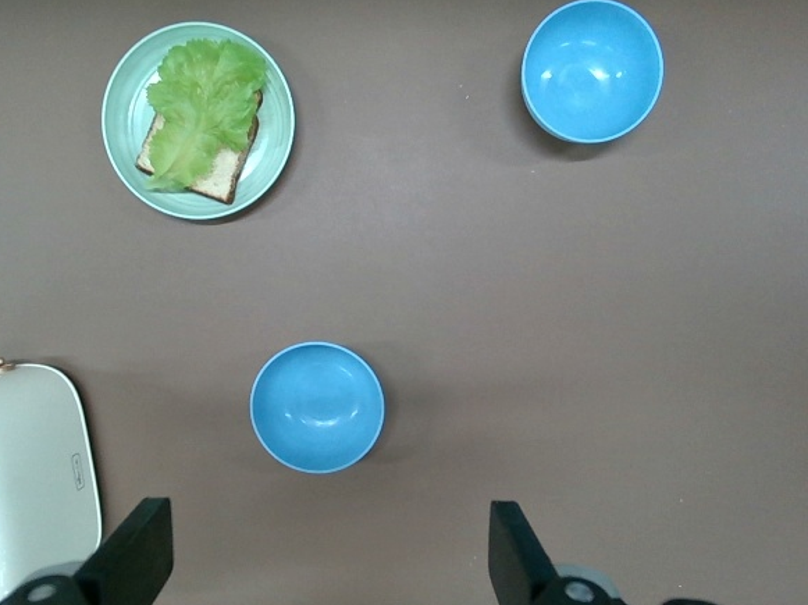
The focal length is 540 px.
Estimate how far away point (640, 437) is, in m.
0.59
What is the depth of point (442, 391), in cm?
58.7
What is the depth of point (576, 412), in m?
0.58
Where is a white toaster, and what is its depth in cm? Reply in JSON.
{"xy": [9, 501], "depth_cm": 45.9}
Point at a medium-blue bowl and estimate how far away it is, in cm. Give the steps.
Position in the image: (593, 59)
Endpoints: (522, 70), (662, 70)
Apparent span = 662 − 522 = 140 px
Physical span ≈ 13.1 cm
Distance = focal length × physical span / apparent span = 540 × 13.1 / 140 = 50.5 cm
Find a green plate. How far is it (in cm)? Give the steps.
Position in the image: (127, 116)
Endpoints: (198, 22), (198, 219)
Apparent span = 219 − 22 = 197 px
Physical span ≈ 19.9 cm
Distance = focal length × physical span / apparent span = 540 × 19.9 / 197 = 54.5 cm
